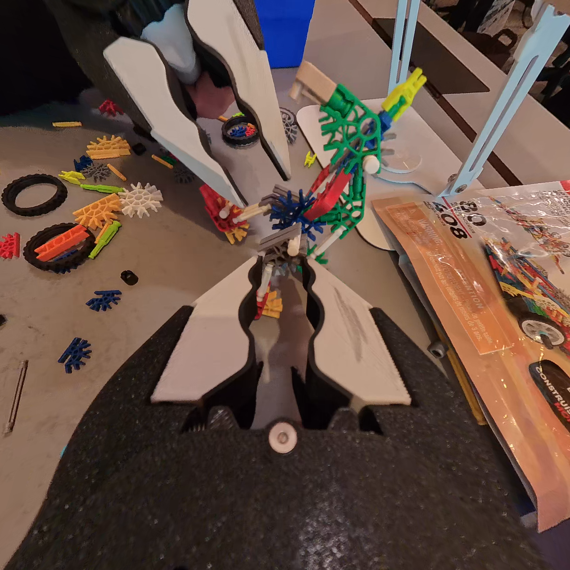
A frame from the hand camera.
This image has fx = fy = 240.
- the surface at <305, 422> distance to camera: 0.16 m
- estimated depth of the grey table located at <172, 277>: 0.19 m
- the printed toy bag located at <462, 277> depth value: 0.19 m
